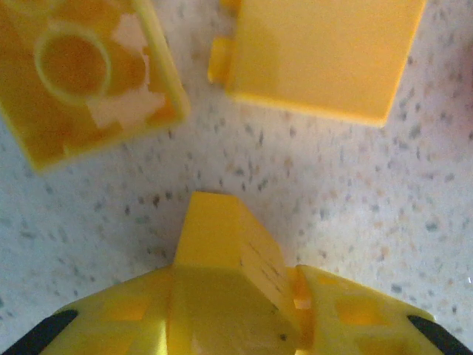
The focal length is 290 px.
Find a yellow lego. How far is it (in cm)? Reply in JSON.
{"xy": [327, 58], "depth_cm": 6.1}
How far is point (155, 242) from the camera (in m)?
0.090
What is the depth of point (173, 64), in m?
0.073
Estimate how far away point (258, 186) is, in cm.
8.7
